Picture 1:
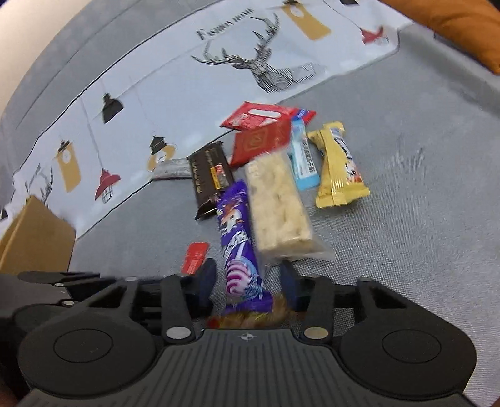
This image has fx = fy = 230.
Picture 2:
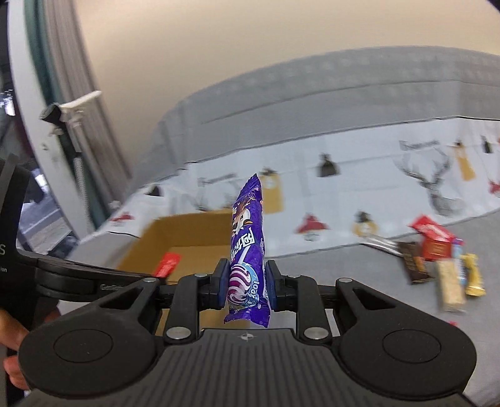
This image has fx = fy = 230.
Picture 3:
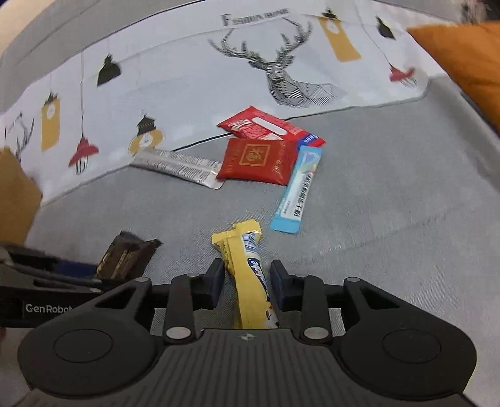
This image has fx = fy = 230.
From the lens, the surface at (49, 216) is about 10.9 in away.
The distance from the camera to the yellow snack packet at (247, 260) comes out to 5.4 in.
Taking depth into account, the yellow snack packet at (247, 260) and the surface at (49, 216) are 13.9 in apart.
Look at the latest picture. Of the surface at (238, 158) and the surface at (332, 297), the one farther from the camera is the surface at (238, 158).
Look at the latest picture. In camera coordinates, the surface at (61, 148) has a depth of 13.2 in.
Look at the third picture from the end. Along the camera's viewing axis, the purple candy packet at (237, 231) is 6.8 in out.
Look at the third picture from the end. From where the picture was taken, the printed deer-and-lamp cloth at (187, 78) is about 15.0 in away.
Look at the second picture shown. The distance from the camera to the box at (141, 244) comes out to 21.2 in.
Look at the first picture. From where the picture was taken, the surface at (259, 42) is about 14.2 in away.
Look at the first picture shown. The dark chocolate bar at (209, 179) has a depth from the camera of 9.9 in.
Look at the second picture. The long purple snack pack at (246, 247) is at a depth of 5.6 in.
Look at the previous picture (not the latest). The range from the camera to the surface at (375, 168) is 21.7 in.
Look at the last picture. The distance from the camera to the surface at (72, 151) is 13.2 in.
